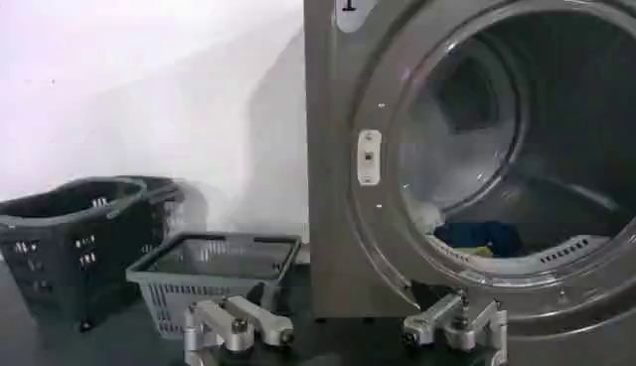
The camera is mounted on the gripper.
Q1. Has the point at <156, 274> got more than 17 cm of space between it and the camera? (Y/N)
A1. N

Q2. What is the depth value of the point at <264, 255>? Use centimetres. Round it.
A2. 12

Q3. The point at <216, 262> — depth? Use centimetres. Round it.
A3. 12

Q4. What's the distance between the point at <216, 262> and the point at <264, 255>? Use centimetres. Round it.
A4. 2

